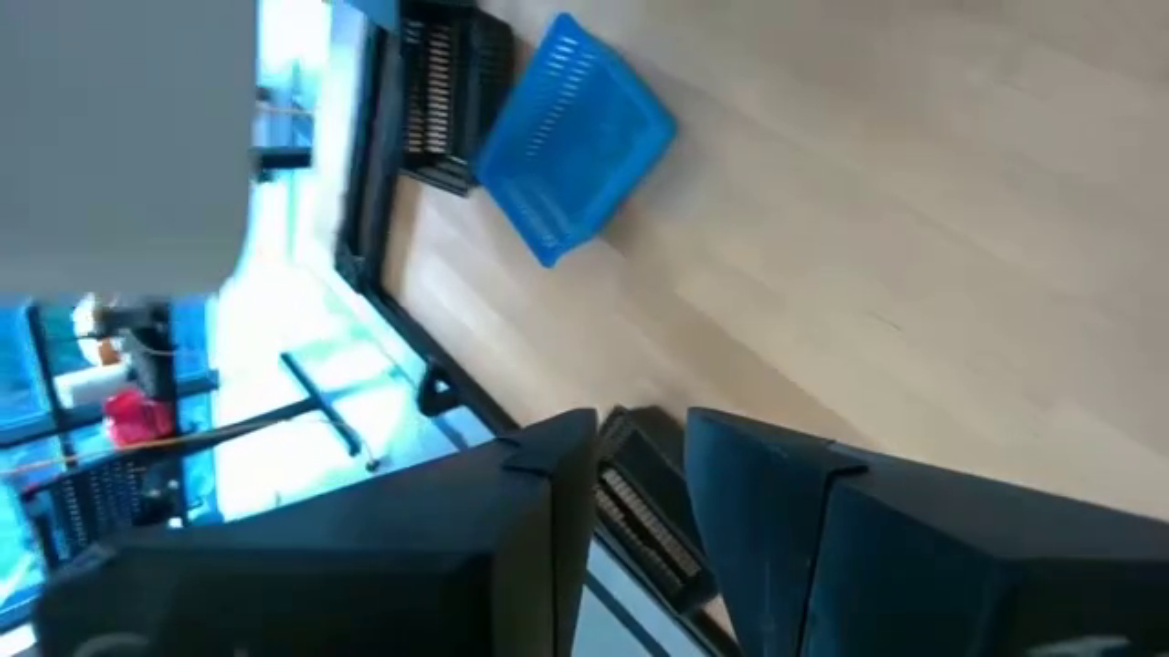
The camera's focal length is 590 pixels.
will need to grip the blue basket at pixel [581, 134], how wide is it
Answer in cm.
15.2 cm wide.

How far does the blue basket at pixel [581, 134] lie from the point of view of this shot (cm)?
49.6 cm from the camera.

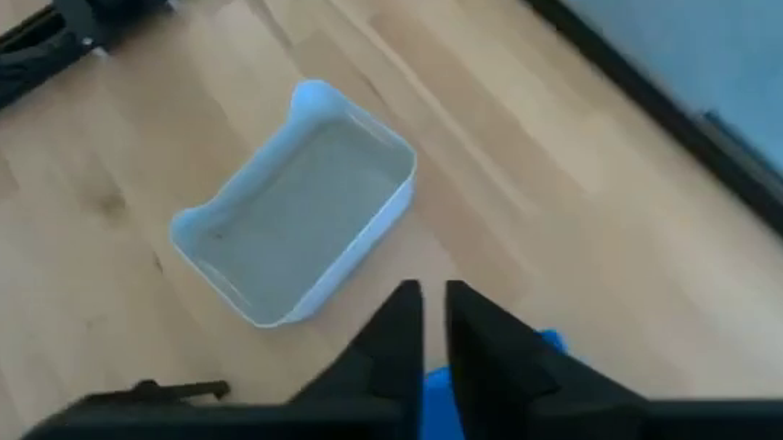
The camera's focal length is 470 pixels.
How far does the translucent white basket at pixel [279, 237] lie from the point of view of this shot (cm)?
47.1 cm from the camera.

